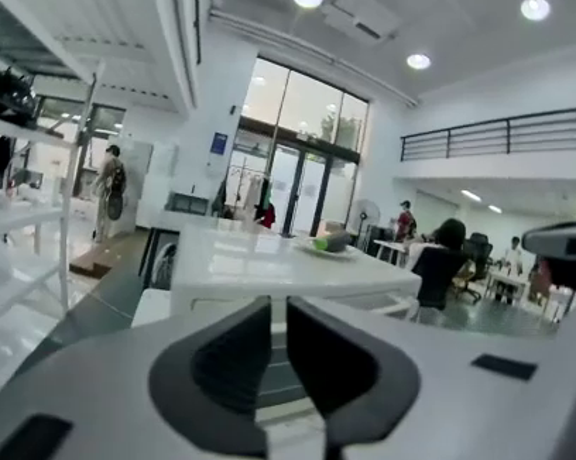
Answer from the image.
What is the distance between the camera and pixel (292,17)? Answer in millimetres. Maybe 3433 millimetres.
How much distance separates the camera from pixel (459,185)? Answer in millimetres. It's about 4582 millimetres away.
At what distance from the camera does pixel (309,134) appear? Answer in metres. It's about 4.916 metres away.
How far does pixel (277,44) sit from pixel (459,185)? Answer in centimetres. Just about 572.2 centimetres.
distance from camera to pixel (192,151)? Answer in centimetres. Approximately 384.4 centimetres.
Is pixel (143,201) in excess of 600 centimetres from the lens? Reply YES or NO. NO
